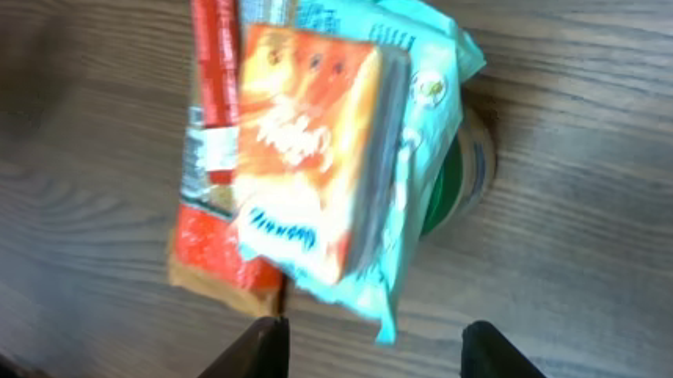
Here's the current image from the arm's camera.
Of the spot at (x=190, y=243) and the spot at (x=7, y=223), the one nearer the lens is the spot at (x=190, y=243).
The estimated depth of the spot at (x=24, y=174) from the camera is 0.487 meters.
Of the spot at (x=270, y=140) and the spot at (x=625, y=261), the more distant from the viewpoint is the spot at (x=625, y=261).
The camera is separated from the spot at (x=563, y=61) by 0.236 meters.
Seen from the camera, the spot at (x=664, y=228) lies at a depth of 0.222 meters.
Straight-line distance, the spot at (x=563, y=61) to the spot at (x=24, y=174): 0.471 meters.
